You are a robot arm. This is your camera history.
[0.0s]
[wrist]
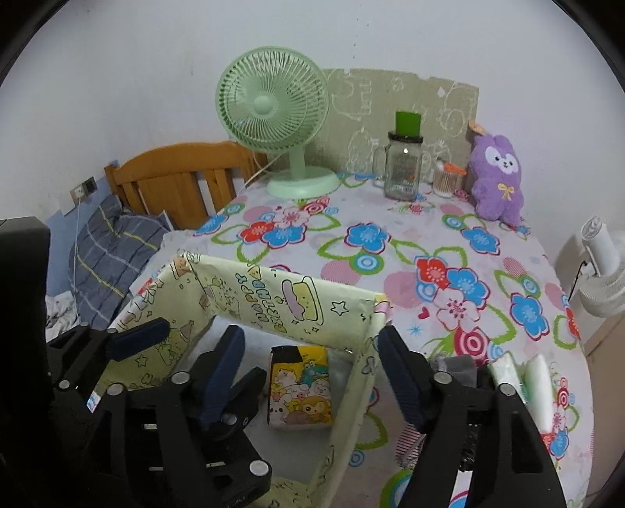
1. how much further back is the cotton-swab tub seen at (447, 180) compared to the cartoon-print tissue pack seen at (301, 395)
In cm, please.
The cotton-swab tub seen at (447, 180) is 28.3 cm farther back.
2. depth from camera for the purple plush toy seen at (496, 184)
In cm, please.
37.0 cm, roughly.
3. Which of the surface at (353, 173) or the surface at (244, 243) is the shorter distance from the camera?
The surface at (244, 243) is nearer the lens.
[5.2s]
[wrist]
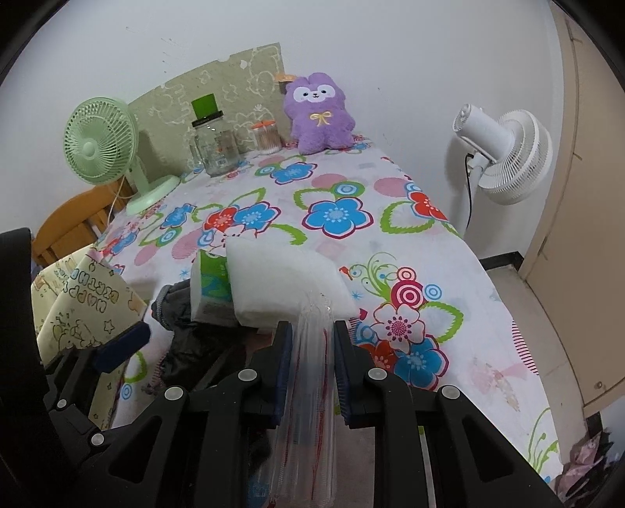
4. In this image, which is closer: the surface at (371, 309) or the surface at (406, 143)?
The surface at (371, 309), it seems.
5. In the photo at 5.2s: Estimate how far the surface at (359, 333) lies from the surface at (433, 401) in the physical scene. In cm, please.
10.3 cm
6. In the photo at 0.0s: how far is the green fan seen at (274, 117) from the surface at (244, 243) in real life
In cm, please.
My estimate is 22.6 cm.
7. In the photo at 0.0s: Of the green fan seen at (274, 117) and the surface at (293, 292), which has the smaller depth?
The surface at (293, 292) is nearer.
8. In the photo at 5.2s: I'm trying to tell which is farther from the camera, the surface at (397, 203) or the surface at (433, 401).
That's the surface at (397, 203).
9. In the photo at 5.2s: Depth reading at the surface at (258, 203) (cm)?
It's 33.9 cm away.
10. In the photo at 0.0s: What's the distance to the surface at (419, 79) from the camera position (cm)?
The surface at (419, 79) sits about 38.5 cm away.
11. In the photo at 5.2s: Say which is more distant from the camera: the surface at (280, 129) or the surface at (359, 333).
My answer is the surface at (280, 129).
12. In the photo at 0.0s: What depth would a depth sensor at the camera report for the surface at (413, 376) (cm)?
The surface at (413, 376) sits about 7.6 cm away.
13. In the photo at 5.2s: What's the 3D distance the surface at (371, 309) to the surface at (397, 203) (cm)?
It's about 15.9 cm.
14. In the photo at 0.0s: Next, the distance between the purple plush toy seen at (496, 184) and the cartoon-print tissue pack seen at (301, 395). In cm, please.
About 52.3 cm, straight-line.
